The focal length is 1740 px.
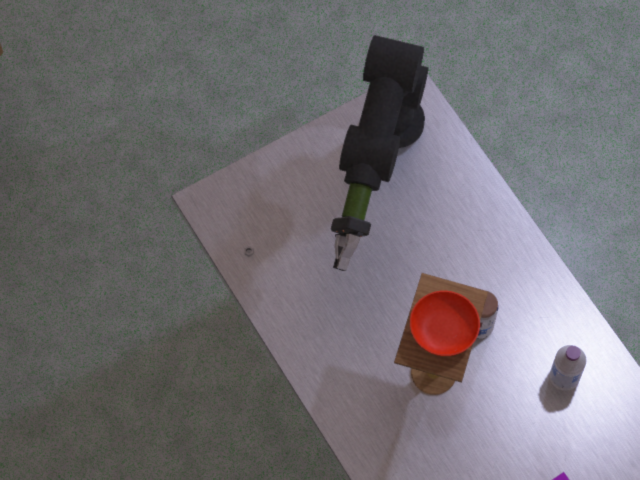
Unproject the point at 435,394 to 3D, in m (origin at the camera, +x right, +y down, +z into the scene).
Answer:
(0.248, 0.331, 3.726)

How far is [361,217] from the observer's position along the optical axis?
140.73 inches

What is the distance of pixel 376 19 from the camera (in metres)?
4.910

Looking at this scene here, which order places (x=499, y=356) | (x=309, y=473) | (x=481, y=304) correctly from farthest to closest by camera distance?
1. (x=309, y=473)
2. (x=499, y=356)
3. (x=481, y=304)

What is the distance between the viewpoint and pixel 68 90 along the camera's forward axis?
4817mm

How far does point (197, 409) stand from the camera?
4428mm

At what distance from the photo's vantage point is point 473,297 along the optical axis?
11.571 ft

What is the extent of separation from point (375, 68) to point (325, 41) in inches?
52.78

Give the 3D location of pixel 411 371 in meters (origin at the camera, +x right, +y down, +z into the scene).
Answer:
(0.197, 0.283, 3.745)

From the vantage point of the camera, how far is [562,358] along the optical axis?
143.22 inches

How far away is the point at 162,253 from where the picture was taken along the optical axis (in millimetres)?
4610

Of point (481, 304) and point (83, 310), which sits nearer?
point (481, 304)

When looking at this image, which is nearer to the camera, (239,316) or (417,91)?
(417,91)

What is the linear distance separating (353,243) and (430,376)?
37.8 centimetres

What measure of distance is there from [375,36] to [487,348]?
2.385 feet

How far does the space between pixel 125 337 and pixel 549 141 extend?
126.9 centimetres

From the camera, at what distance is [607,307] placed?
4.542 metres
